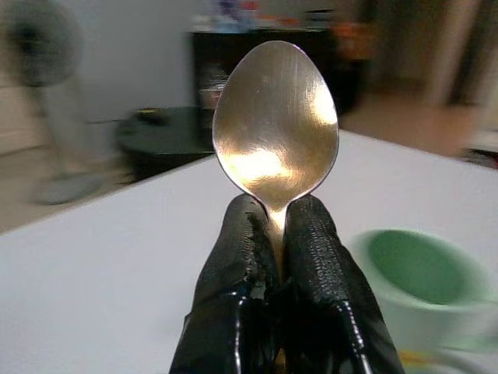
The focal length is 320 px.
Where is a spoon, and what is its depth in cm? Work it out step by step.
Pixel: (275, 132)
Opposite edges: (233, 181), (337, 125)
Span in pixels = sqrt((337 - 233)^2 + (181 - 125)^2) = 118 px
Actual span ≈ 4.0 cm
Distance from the camera = focal length * actual span / span in pixels = 320 * 4.0 / 118 = 10.8 cm
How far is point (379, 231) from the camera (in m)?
0.256
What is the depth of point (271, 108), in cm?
10.8
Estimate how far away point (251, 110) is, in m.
0.109
